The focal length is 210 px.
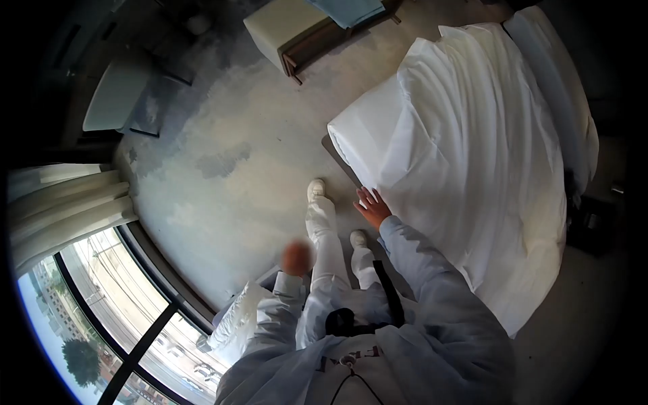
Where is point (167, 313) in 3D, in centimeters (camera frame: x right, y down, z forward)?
(-128.9, 93.9, 112.2)

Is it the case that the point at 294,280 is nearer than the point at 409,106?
Yes

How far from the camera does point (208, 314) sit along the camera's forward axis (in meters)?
1.286

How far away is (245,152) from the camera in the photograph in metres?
1.221

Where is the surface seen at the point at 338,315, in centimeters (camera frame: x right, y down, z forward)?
(3.2, 27.8, 43.8)

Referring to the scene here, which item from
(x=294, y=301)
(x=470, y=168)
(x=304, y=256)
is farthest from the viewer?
(x=304, y=256)

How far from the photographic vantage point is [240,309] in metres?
0.763

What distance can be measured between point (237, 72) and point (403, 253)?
137.7cm

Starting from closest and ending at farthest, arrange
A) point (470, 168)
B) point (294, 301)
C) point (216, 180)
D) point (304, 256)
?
point (294, 301) → point (470, 168) → point (216, 180) → point (304, 256)

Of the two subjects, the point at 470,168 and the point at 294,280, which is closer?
the point at 294,280

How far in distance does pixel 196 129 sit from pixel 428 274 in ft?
4.833

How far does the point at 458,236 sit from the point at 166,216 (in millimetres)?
1833

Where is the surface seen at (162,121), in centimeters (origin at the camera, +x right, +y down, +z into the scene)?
(-118.6, -56.1, 107.5)

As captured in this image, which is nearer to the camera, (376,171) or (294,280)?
(294,280)

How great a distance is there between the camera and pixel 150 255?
119.5 centimetres

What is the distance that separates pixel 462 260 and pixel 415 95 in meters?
0.692

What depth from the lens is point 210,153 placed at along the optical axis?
1212 millimetres

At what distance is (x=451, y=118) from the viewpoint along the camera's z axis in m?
0.606

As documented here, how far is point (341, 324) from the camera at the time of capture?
0.421m

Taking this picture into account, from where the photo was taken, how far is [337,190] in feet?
4.226

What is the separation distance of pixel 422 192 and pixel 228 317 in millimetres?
966

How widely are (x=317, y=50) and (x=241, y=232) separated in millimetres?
1264

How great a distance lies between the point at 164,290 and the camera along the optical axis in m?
1.148
